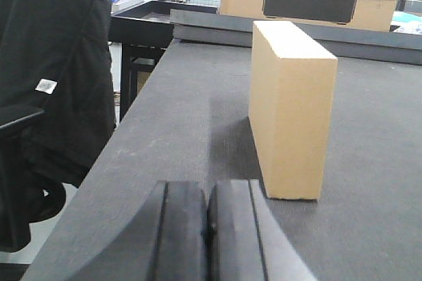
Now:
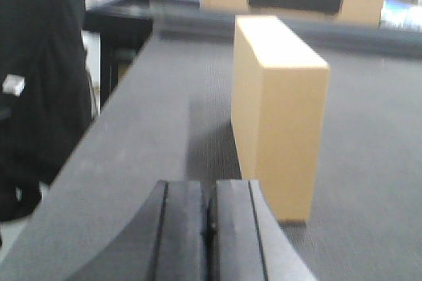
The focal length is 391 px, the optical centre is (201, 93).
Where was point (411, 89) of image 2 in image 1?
[421, 90]
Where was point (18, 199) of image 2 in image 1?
[47, 194]
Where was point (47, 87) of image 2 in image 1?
[75, 89]
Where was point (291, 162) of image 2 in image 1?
[304, 146]
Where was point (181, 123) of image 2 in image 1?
[203, 118]
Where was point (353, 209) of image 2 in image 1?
[360, 191]
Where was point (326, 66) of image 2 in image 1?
[335, 58]
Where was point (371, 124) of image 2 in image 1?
[380, 121]
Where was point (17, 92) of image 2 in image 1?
[48, 93]
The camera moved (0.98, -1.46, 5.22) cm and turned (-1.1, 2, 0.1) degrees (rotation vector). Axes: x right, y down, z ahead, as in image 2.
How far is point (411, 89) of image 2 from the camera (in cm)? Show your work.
In image 1: (421, 90)
Lens distortion: small
With the camera's turn undone = (421, 90) rotated by (1.1, -2, -0.1) degrees = (403, 82)
Shift in x = 403 - 411 = -8 px, too small to triangulate
Depth by eye ~ 78.6 cm
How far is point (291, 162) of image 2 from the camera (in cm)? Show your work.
In image 1: (304, 146)
Lens distortion: small
With the camera's turn undone = (304, 146) rotated by (1.1, -2, -0.1) degrees = (289, 138)
Shift in y = 138 - 162 = -24 px
Pixels from centre = 138 - 93 = 45 px
Depth = (focal length * move down - pixels from centre * move ahead) / shift = (391 * (-1.46) - 45 * 5.22) / (-24) = (-570.86 - 234.9) / (-24) = -805.76 / (-24) = 33.6 cm
